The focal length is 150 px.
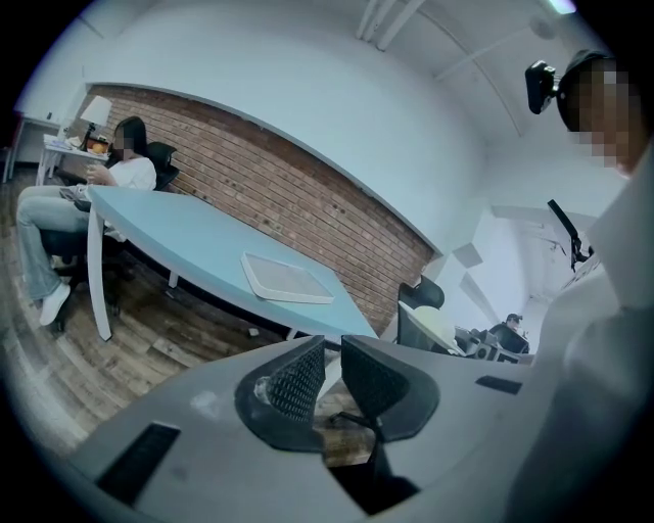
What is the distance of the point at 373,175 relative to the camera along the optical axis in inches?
40.22

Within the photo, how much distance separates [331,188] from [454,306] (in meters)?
2.095

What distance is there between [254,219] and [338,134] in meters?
0.852

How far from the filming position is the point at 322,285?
64.4 cm

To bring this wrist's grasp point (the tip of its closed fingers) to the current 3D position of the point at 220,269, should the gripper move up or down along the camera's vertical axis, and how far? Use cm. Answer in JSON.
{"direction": "up", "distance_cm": 3.2}

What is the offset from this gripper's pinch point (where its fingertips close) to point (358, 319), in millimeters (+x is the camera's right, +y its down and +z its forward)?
(105, 183, 491)

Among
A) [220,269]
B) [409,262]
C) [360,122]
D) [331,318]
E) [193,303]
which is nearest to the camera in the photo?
[220,269]

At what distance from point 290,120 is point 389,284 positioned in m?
1.598

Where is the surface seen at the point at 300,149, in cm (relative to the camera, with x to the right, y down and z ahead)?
(-21.7, -82.9, 98.7)

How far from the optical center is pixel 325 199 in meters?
1.130

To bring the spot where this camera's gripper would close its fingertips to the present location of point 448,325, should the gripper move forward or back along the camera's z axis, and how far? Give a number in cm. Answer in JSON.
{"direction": "forward", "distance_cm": 12.7}

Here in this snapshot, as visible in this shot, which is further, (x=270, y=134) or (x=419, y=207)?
(x=419, y=207)

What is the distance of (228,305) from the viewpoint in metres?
1.163

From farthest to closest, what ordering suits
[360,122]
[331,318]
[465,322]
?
[465,322], [360,122], [331,318]

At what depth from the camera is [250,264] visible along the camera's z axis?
46.8cm

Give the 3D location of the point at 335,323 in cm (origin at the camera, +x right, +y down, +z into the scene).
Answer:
(1.7, 20.0, 47.8)

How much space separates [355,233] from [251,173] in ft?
3.025

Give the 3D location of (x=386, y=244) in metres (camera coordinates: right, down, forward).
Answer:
(0.510, -0.152, 1.345)

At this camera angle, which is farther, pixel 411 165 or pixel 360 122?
pixel 411 165

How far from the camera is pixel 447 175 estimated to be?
1150 mm

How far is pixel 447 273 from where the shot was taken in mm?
1348

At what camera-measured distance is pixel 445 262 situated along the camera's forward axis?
1.327 meters

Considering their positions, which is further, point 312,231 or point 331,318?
point 312,231

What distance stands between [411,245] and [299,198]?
1113 millimetres

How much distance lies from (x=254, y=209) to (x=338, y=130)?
0.826m

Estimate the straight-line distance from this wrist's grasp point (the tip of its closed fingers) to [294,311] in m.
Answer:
0.336

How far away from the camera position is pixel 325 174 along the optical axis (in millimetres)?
1076
